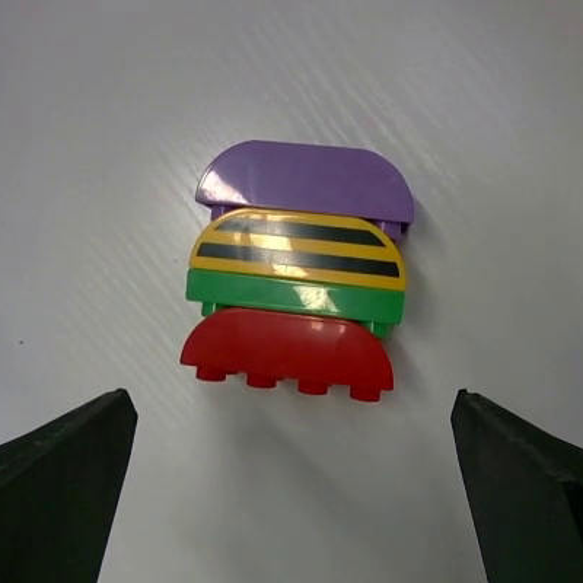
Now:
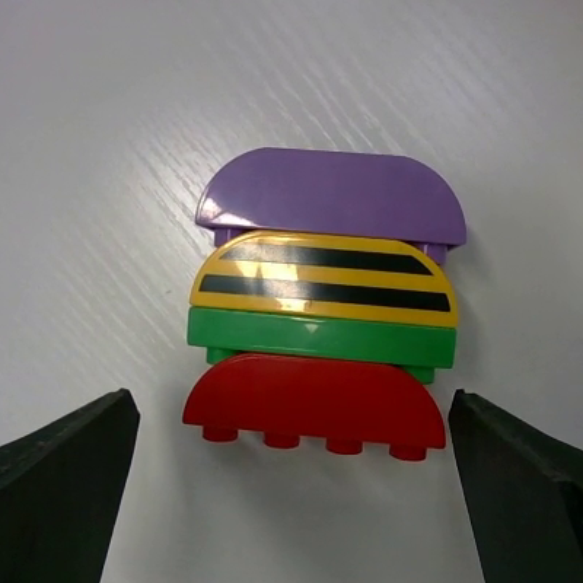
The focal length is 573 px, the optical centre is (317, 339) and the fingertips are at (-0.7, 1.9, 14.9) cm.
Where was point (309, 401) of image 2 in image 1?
[284, 348]
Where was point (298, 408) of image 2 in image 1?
[275, 355]
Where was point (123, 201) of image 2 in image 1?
[137, 184]
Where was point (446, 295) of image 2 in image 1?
[396, 263]
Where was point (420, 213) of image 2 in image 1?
[378, 196]
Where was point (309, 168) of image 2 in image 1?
[289, 157]
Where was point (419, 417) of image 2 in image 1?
[373, 364]
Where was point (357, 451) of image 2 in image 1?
[324, 392]
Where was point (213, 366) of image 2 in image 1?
[206, 318]
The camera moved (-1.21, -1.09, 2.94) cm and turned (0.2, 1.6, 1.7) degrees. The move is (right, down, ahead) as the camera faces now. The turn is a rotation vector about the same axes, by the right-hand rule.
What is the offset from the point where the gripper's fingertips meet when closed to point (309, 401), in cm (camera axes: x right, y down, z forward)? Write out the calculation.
Same point in image 1: (284, 348)
Lens distortion: small
With the camera's turn undone = (284, 348) rotated by (-0.2, -1.6, -1.7) degrees = (268, 351)
Disparity in y = 351 - 401 = -50 px
Pixels from centre = 351 - 339 = 12 px
Depth = (focal length * move down - pixels from centre * move ahead) / disparity = (573 * (-1.09) - 12 * 2.94) / (-50) = (-624.57 - 35.28) / (-50) = -659.85 / (-50) = 13.2 cm
Right of the camera = (x - centre x) * depth / focal length = (309 - 317) * 13.2 / 573 = -0.2 cm
Down from the camera = (y - centre y) * depth / focal length = (401 - 339) * 13.2 / 573 = 1.4 cm
From the fingertips = (right, down, depth) - fingertips = (-0.2, 1.4, 13.2) - (-0.7, 1.9, 14.9) = (0.5, -0.5, -1.7) cm
Is that point where the fingertips would close? maybe
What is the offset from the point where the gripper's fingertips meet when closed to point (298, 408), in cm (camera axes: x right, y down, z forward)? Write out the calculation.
Same point in image 1: (275, 355)
Lens distortion: small
With the camera's turn undone = (275, 355) rotated by (-0.2, -1.6, -1.7) degrees = (259, 359)
Disparity in y = 359 - 408 = -49 px
Pixels from centre = 359 - 339 = 20 px
Depth = (focal length * move down - pixels from centre * move ahead) / disparity = (573 * (-1.09) - 20 * 2.94) / (-49) = (-624.57 - 58.8) / (-49) = -683.37 / (-49) = 13.9 cm
Right of the camera = (x - centre x) * depth / focal length = (298 - 317) * 13.9 / 573 = -0.5 cm
Down from the camera = (y - centre y) * depth / focal length = (408 - 339) * 13.9 / 573 = 1.7 cm
From the fingertips = (right, down, depth) - fingertips = (-0.5, 1.7, 13.9) - (-0.7, 1.9, 14.9) = (0.2, -0.2, -1.0) cm
Is that point where the fingertips would close? yes
